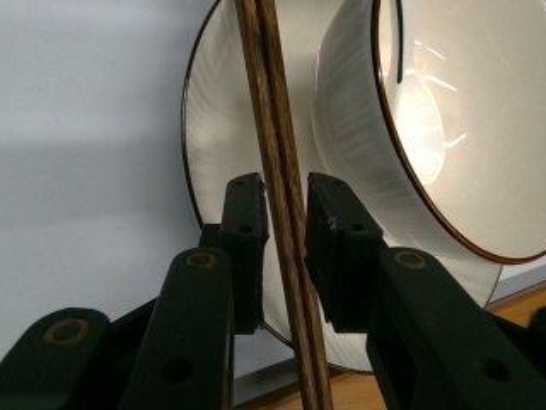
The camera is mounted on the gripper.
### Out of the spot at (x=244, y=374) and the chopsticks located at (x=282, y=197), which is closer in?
the chopsticks located at (x=282, y=197)

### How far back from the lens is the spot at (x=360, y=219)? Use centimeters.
8.3 cm

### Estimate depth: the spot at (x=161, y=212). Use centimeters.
13.8 cm

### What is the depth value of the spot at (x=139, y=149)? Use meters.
0.137 m

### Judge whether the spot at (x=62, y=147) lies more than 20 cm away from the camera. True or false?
false

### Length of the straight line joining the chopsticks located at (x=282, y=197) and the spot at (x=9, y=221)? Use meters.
0.087 m

